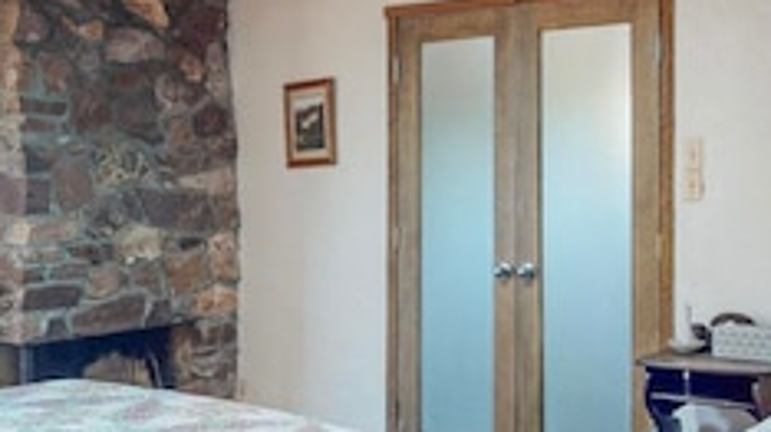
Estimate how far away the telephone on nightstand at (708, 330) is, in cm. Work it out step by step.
Opposite edges: (669, 348), (756, 322)
Actual size: about 32.9 cm
Size in the image = sqrt((756 - 669)^2 + (348 - 322)^2) = 91 px
Focal length: about 1020 px
Depth = focal length * actual size / size in the image = 1020 * 32.9 / 91 = 368.8 cm
